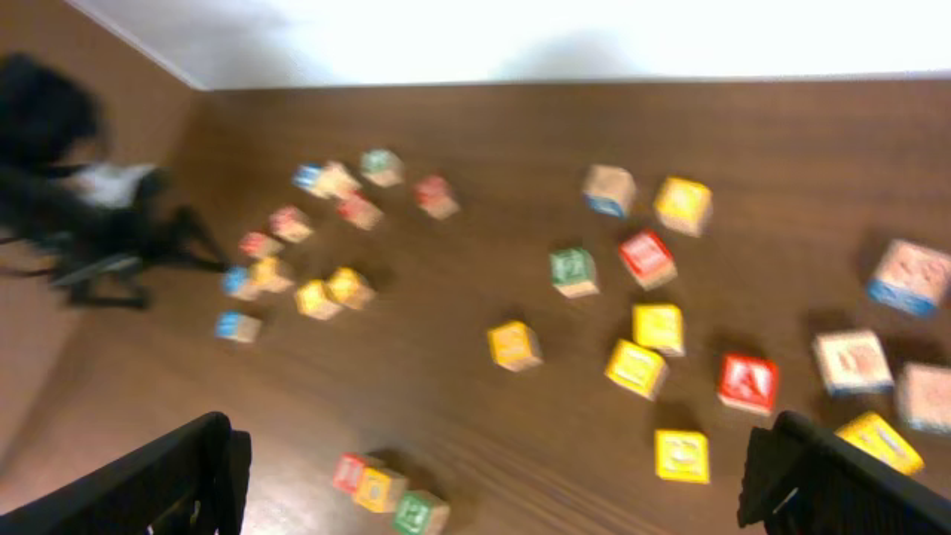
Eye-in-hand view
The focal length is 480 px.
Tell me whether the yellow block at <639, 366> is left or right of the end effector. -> right
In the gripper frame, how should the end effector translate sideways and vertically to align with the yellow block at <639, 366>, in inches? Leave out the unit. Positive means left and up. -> (-4.8, -5.6)
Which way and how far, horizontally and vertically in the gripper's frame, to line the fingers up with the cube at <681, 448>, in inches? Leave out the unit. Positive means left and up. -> (-5.5, -6.9)
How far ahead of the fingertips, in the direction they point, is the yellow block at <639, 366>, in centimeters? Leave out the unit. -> 22.1
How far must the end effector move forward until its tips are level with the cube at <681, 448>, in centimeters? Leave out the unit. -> 17.2
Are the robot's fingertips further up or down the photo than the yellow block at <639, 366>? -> down
